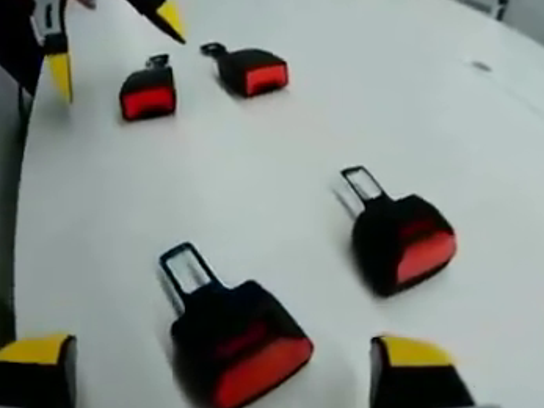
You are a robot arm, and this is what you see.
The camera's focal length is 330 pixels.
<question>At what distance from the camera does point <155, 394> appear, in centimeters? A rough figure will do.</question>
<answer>13 centimeters.</answer>
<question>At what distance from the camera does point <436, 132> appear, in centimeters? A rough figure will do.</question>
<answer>28 centimeters.</answer>
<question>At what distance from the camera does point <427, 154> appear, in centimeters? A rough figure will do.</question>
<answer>25 centimeters.</answer>
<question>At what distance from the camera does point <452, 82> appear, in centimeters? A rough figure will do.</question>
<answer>36 centimeters.</answer>
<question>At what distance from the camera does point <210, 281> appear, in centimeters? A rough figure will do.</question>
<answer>16 centimeters.</answer>
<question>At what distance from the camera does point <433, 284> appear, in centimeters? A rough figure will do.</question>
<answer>17 centimeters.</answer>
